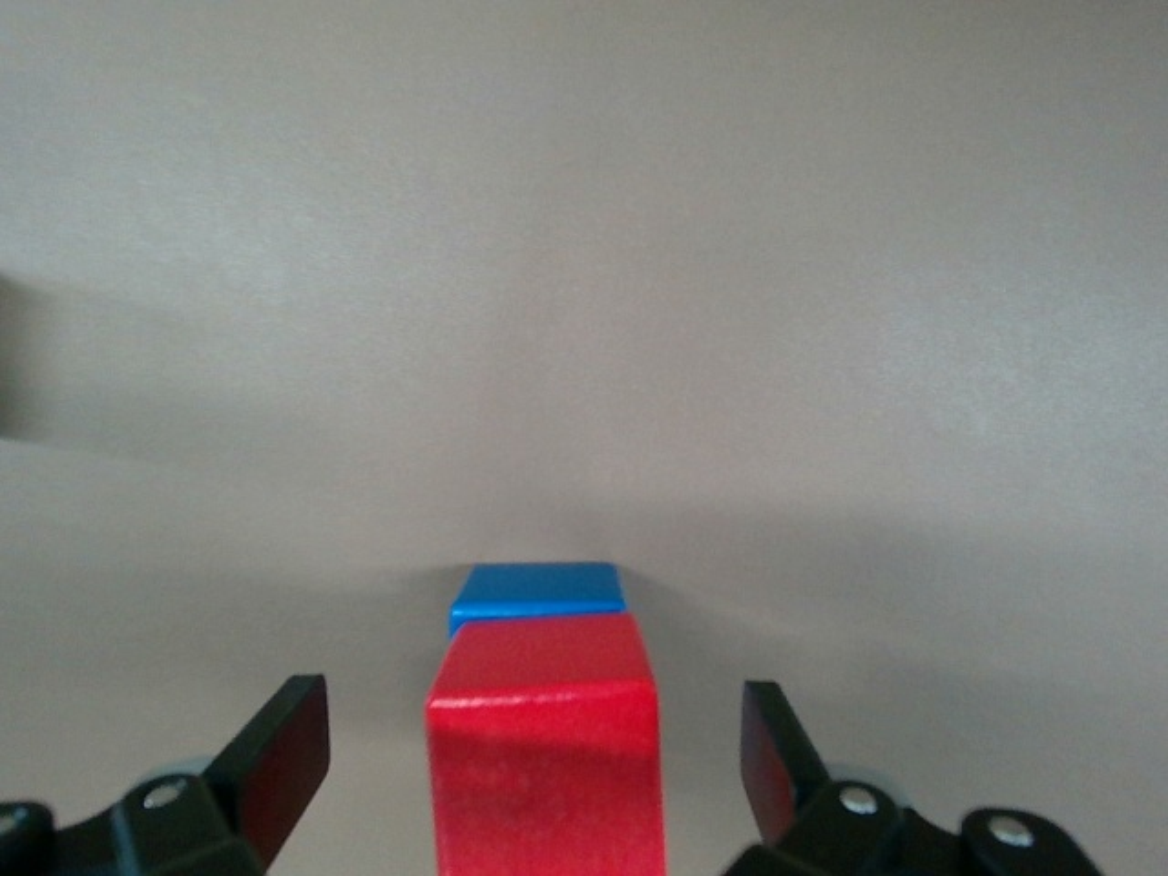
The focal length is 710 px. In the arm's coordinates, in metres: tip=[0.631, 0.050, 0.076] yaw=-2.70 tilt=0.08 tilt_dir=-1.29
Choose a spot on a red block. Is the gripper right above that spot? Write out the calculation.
Red block: at (542, 756)
Going straight down, the gripper lands at: (542, 698)
Error right in the picture ≈ 0.001 m
Error up in the picture ≈ -0.004 m
Picture right, in the arm's axes = (cos(yaw), sin(yaw)) = (cos(-2.70), sin(-2.70)) = (-0.904, -0.427)
Picture up, in the arm's axes = (-sin(yaw), cos(yaw)) = (0.427, -0.904)
Move = error right * picture right + error up * picture up = 0.001 * (-0.904, -0.427) + (-0.004) * (0.427, -0.904) = (-0.003, 0.003) m
New position = tip + move = (0.631, 0.050) + (-0.003, 0.003) = (0.628, 0.053) m
Length of the move = sqrt((-0.003)^2 + 0.003^2) = 0.004 m
Lined up (within 0.02 m)? 0.004 < 0.02, so yes
